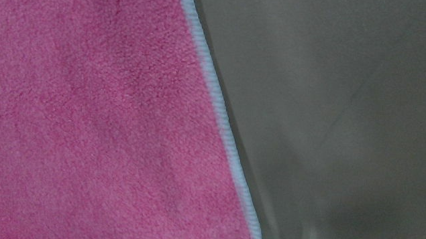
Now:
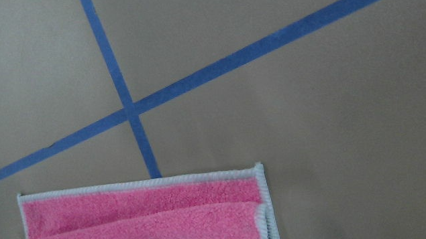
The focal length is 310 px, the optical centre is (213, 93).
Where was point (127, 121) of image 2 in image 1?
out of view
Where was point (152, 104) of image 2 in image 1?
out of view
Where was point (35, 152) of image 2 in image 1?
out of view
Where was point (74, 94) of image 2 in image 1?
out of view
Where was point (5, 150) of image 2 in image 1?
out of view
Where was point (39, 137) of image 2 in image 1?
out of view
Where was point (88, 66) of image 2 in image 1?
out of view
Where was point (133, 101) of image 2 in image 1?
out of view
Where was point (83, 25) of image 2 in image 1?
out of view
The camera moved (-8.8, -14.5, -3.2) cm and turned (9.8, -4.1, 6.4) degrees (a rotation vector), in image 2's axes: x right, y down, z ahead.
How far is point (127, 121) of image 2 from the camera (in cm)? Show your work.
In image 1: out of view, so can't triangulate
Depth by eye: about 24.3 cm
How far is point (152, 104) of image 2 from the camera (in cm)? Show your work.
In image 1: out of view, so can't triangulate
Depth by eye: about 23.3 cm
